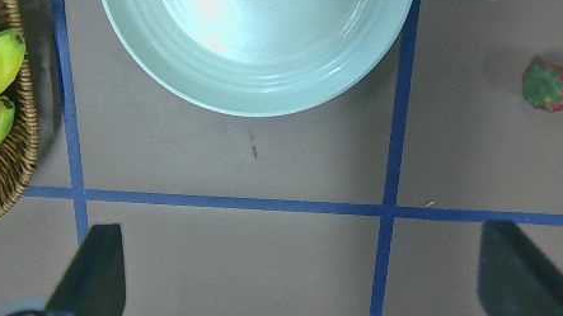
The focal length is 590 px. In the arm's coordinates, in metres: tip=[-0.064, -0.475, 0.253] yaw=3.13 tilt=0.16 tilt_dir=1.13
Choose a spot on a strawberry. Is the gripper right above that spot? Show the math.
Strawberry: pixel (548, 85)
Going straight down, the gripper lands at: (307, 20)
Error right in the picture ~ 0.151 m
Error up in the picture ~ -0.037 m
Picture right, in the arm's axes = (cos(yaw), sin(yaw)) = (cos(3.13), sin(3.13)) = (-1.000, 0.012)
Picture up, in the arm's axes = (-sin(yaw), cos(yaw)) = (-0.012, -1.000)
Move = error right * picture right + error up * picture up = 0.151 * (-1.000, 0.012) + (-0.037) * (-0.012, -1.000) = (-0.151, 0.039) m
New position = tip + move = (-0.064, -0.475) + (-0.151, 0.039) = (-0.215, -0.436) m
Distance to move = sqrt((-0.151)**2 + 0.039**2) = 0.156 m
Lined up (within 0.02 m)? 0.156 >= 0.02, so no
